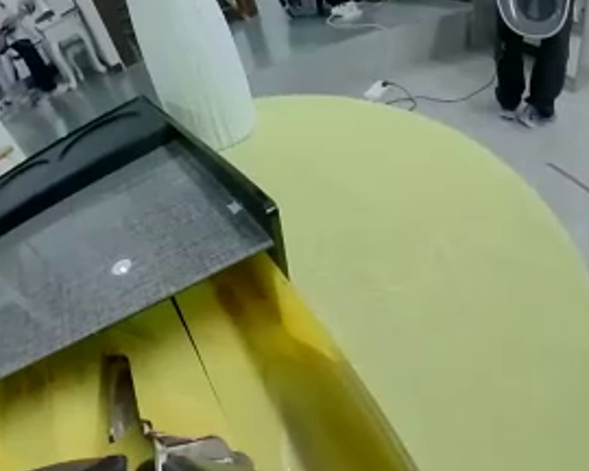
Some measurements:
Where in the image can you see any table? (448, 288)
